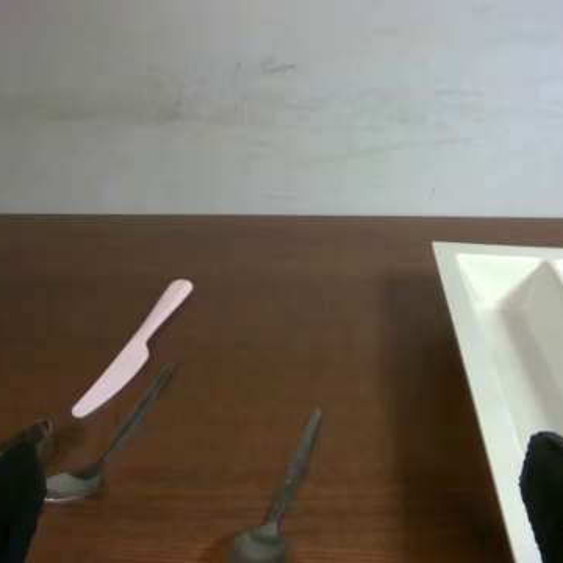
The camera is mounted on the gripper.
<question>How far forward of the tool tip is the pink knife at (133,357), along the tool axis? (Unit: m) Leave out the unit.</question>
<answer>0.246</answer>
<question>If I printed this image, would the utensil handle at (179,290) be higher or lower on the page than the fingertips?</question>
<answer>higher</answer>
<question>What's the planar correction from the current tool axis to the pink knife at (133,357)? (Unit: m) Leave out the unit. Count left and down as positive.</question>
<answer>[0.115, 0.145]</answer>
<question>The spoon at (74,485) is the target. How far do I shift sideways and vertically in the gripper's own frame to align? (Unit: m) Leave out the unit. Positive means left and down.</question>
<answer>[0.117, 0.152]</answer>
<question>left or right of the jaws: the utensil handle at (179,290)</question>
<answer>left</answer>
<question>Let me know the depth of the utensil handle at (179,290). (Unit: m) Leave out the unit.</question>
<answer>0.458</answer>
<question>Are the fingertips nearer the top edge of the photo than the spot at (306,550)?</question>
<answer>yes</answer>
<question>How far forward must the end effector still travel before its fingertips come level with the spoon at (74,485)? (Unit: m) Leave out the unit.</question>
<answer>0.130</answer>
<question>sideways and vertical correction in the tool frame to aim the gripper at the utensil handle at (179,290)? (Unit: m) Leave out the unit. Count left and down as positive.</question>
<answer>[0.097, 0.135]</answer>
